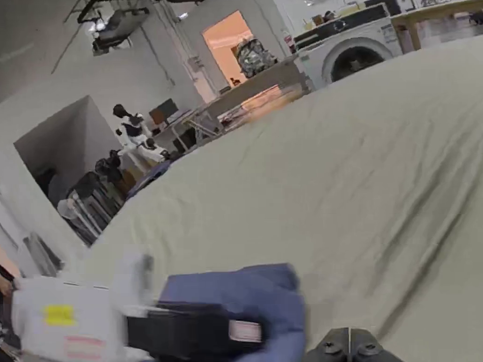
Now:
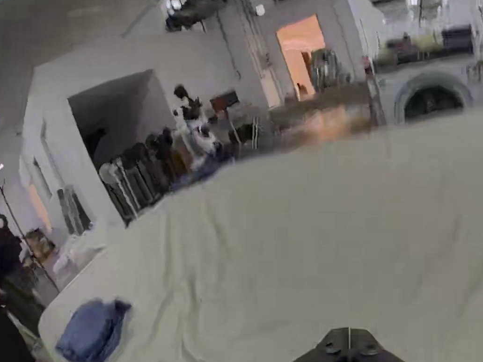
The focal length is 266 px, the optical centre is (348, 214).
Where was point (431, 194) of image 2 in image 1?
[347, 122]
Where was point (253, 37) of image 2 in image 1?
[180, 42]
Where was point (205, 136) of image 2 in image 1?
[152, 148]
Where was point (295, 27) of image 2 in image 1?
[220, 25]
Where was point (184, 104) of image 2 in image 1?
[125, 121]
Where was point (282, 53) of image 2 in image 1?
[211, 52]
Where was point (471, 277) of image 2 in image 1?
[378, 159]
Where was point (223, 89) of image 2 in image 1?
[160, 100]
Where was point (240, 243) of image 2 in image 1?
[199, 202]
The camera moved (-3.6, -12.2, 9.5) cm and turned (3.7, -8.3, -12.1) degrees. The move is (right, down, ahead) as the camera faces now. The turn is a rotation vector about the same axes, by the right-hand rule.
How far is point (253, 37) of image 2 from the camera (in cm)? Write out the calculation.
Match in image 1: (180, 42)
Lens distortion: too large to triangulate
Depth ≈ 529.7 cm
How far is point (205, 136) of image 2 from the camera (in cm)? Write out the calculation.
Match in image 1: (152, 148)
Lens distortion: too large to triangulate
Depth ≈ 363.2 cm
